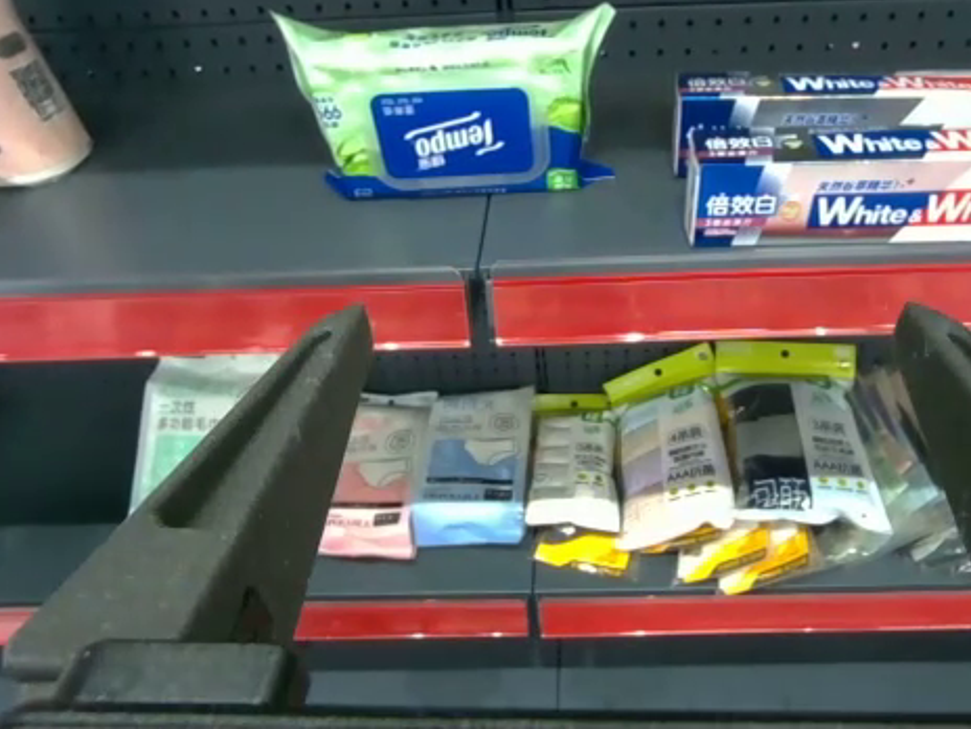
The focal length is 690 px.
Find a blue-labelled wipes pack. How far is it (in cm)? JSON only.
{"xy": [444, 101], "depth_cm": 40.2}
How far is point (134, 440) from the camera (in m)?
0.841
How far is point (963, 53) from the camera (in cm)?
58.6
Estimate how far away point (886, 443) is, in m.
0.729
